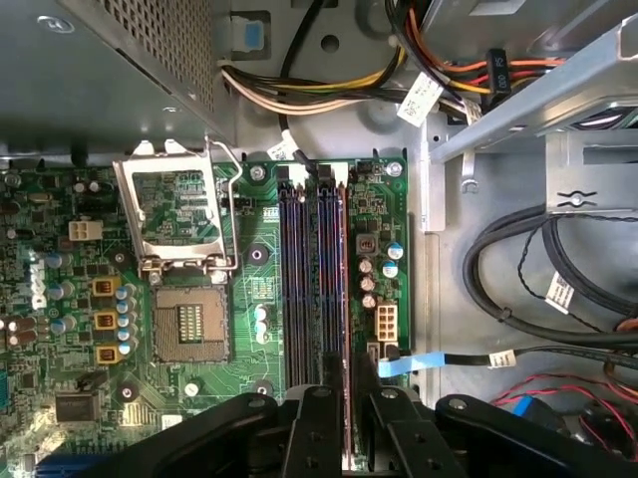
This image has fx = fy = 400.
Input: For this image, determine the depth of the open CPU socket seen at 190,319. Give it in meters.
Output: 0.213 m
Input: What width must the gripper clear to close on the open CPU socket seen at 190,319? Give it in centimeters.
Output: 4.0 cm
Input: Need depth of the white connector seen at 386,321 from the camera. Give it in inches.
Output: 7.9 in
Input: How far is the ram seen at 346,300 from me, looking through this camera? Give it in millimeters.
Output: 194 mm
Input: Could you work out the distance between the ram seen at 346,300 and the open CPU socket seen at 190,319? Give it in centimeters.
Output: 8.6 cm
